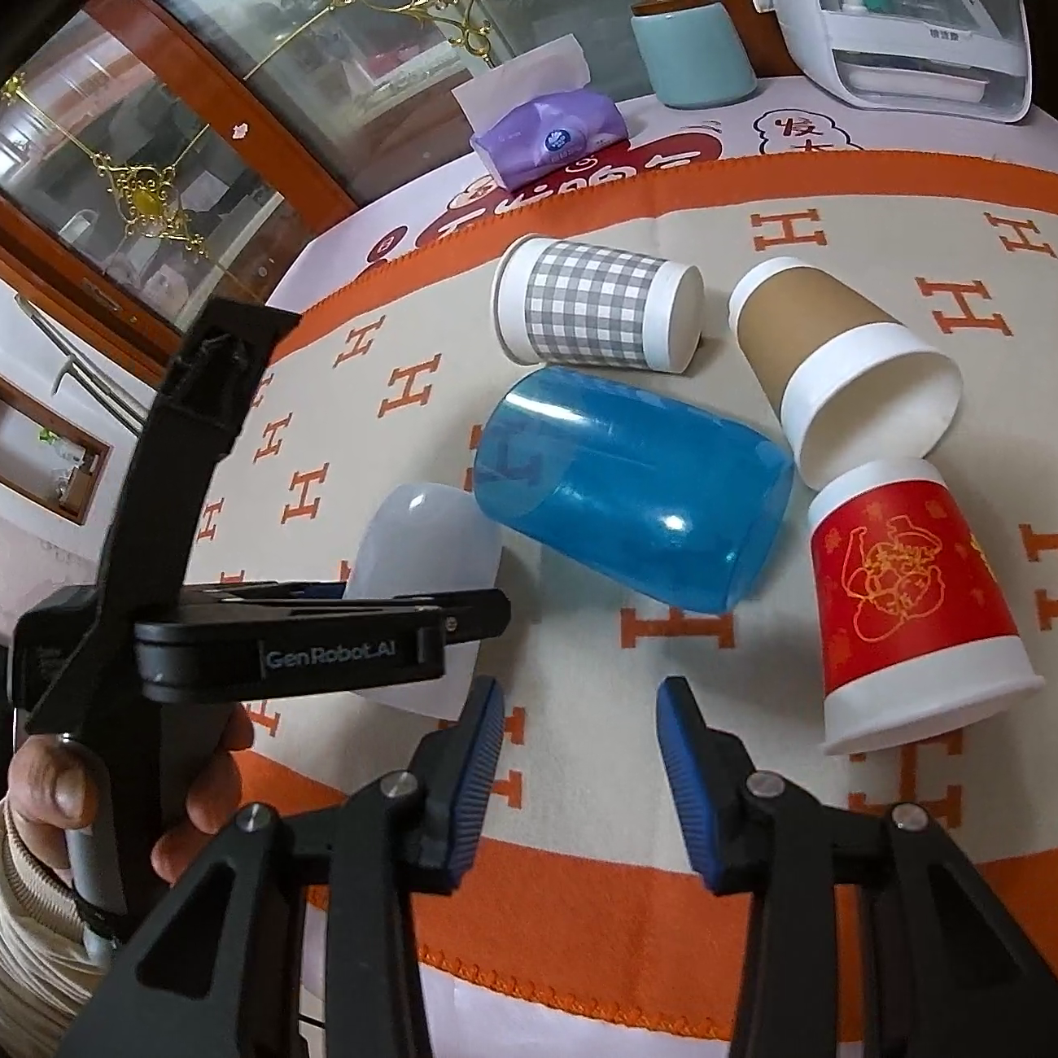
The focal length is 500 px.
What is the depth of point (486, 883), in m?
0.178
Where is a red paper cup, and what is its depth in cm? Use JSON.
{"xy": [924, 652], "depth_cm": 9.6}
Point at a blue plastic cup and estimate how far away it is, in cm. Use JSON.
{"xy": [652, 490], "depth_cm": 15.2}
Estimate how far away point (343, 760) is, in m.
0.228
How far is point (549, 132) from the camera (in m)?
0.333
